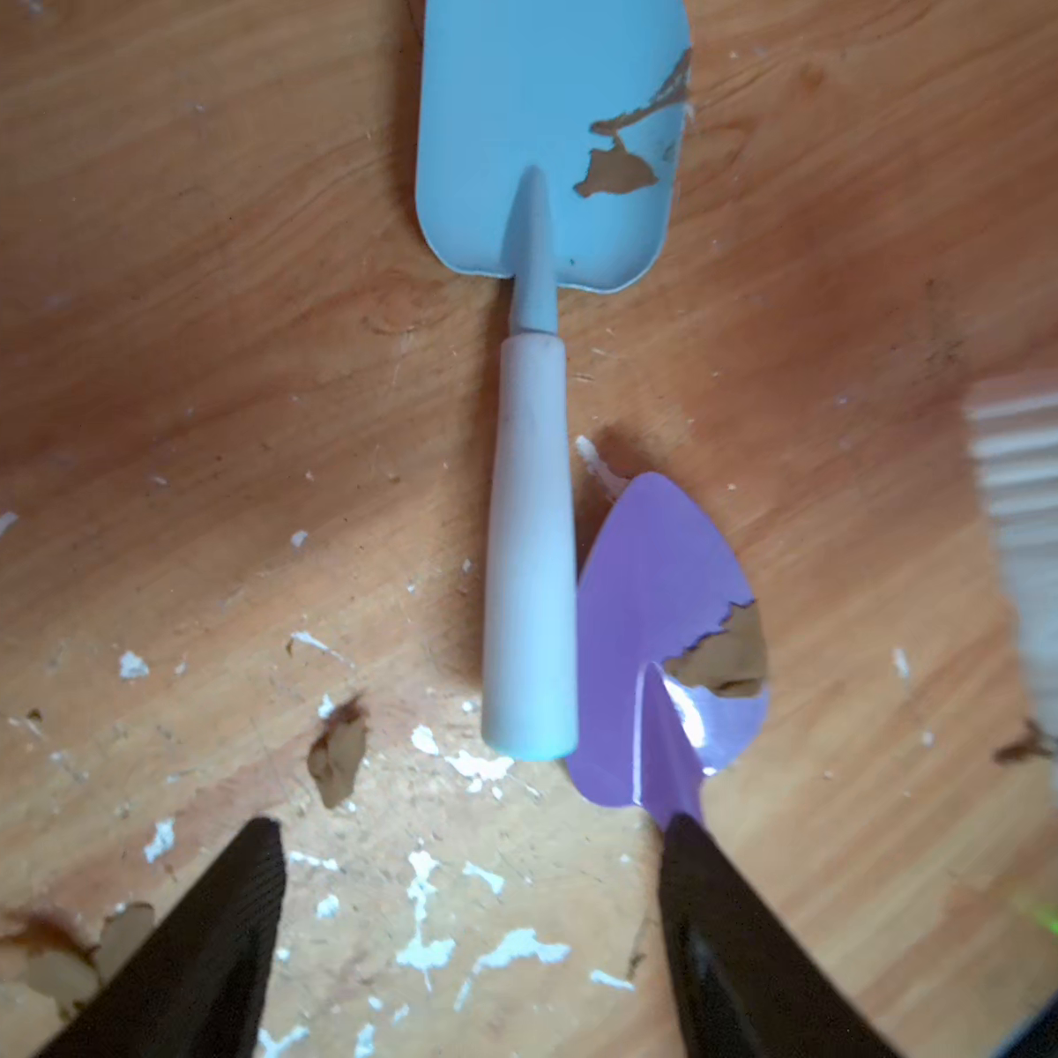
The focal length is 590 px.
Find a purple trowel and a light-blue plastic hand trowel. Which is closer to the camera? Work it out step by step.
Purple trowel: pixel (660, 589), depth ≈ 17.5 cm
Light-blue plastic hand trowel: pixel (555, 82), depth ≈ 15.4 cm
Depths: 15.4 < 17.5
Answer: light-blue plastic hand trowel
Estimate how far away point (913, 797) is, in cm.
22.8
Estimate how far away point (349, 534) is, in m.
0.161
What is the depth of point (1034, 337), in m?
0.222
